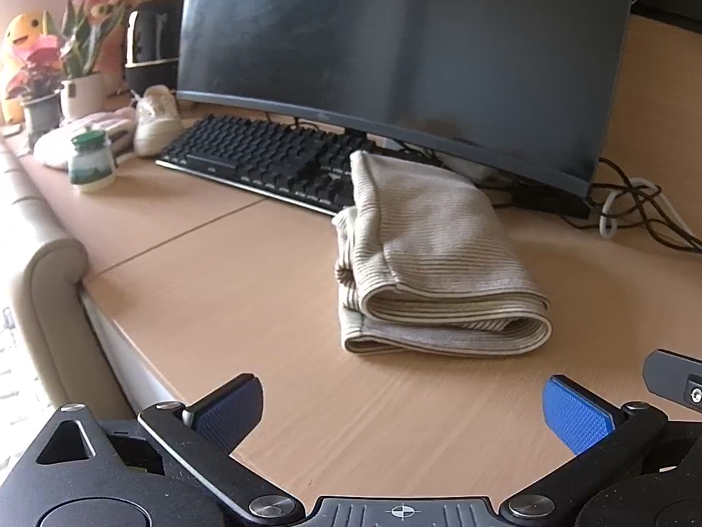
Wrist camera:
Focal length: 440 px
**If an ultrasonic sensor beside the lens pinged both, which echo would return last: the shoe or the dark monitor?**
The shoe

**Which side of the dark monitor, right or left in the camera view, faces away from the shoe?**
Right

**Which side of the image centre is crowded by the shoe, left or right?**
Left

